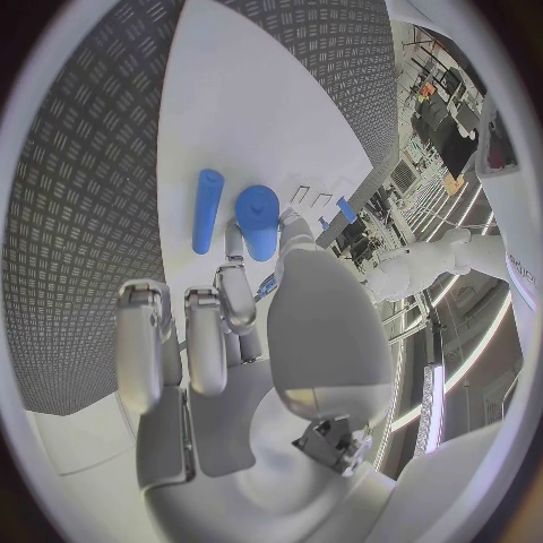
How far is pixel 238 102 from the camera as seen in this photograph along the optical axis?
2.34 inches

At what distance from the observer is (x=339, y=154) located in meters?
0.153

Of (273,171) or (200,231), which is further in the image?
(273,171)

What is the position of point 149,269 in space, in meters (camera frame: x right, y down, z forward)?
(-0.097, -0.001, 0.106)

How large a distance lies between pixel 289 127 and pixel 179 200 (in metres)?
0.083

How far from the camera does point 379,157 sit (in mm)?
260

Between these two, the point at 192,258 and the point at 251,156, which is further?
the point at 192,258

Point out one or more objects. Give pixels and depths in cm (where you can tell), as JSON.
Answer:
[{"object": "thinner blue rod", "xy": [207, 212], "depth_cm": 8.3}, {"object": "short blue cylinder", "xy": [259, 220]}]

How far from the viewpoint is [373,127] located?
15.0 centimetres

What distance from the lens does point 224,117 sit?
0.062 metres

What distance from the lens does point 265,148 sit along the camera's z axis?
9.3cm

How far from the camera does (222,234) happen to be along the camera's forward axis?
0.134 m

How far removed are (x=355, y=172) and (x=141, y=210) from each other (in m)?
0.307

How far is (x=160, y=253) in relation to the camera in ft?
0.342

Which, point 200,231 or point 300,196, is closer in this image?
point 200,231

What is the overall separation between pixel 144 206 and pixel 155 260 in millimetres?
45

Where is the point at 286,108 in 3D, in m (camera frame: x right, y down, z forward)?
(0.013, -0.083, 0.076)

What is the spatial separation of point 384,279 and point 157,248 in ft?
1.421
